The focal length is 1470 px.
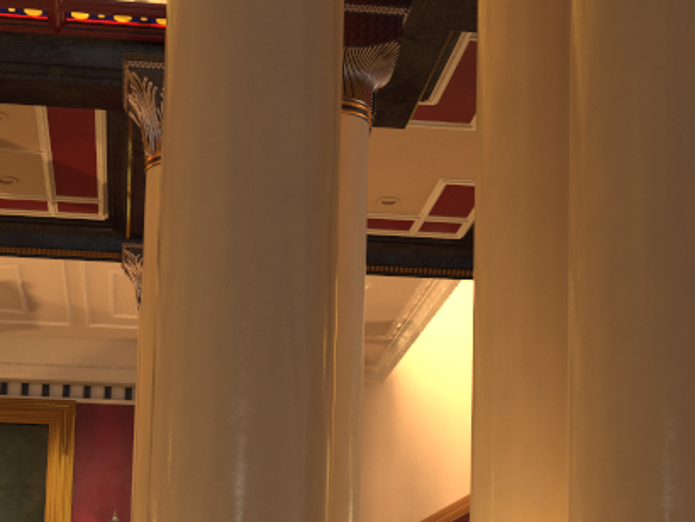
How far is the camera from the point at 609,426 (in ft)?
9.28

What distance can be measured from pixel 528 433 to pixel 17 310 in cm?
1217

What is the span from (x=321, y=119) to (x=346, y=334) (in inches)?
193

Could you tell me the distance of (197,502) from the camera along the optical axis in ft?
8.61

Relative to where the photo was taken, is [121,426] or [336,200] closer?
[336,200]

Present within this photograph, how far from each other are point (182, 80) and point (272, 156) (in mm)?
247

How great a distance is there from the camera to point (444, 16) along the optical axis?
8351mm

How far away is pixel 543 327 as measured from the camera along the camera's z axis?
3692mm

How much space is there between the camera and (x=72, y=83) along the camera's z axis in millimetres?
9146

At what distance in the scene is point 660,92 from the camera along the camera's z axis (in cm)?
299

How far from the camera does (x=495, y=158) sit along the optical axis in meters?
3.89

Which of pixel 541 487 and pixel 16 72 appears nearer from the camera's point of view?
pixel 541 487

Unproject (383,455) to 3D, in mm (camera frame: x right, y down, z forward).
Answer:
(444, 2221, 16991)

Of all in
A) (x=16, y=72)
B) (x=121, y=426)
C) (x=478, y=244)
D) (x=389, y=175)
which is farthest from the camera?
(x=121, y=426)

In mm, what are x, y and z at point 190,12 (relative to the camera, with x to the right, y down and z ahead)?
(-307, -457, 2947)

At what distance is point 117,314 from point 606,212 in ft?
41.6

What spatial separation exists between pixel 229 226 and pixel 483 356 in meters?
1.18

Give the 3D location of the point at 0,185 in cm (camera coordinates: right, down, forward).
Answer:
(-267, -56, 1158)

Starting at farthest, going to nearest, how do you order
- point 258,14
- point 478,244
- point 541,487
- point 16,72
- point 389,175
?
point 389,175, point 16,72, point 478,244, point 541,487, point 258,14

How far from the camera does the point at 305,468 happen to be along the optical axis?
8.81ft

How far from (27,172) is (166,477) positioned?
8.94m

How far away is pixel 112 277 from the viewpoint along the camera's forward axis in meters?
14.0

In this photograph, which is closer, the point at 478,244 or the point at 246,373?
the point at 246,373
